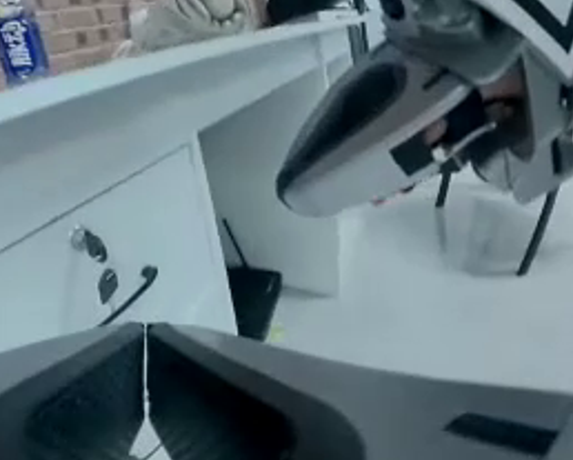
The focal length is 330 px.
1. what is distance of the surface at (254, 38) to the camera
11.5 inches
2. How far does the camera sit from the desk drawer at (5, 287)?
6.4 inches
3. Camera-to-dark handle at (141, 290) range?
11.1 inches
